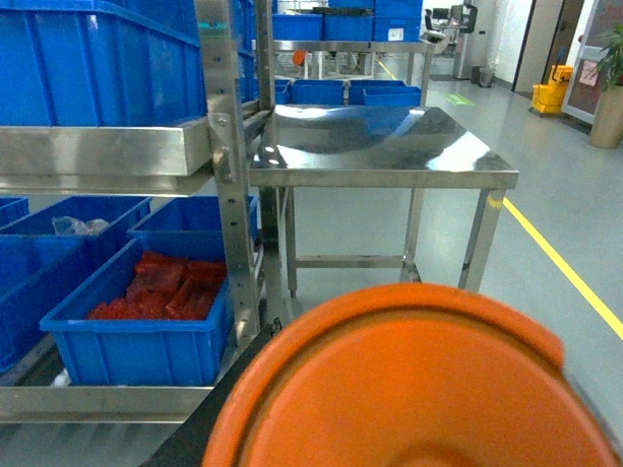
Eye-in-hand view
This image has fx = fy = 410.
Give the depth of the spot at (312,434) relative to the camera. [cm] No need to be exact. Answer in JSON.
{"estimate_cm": 10}
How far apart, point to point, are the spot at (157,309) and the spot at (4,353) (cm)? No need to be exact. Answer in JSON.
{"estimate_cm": 33}
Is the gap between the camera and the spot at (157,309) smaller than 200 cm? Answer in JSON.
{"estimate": true}
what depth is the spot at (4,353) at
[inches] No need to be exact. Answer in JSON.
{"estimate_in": 36}
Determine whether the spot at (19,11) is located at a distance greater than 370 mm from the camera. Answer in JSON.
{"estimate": true}
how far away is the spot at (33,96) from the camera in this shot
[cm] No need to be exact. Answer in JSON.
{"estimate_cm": 57}
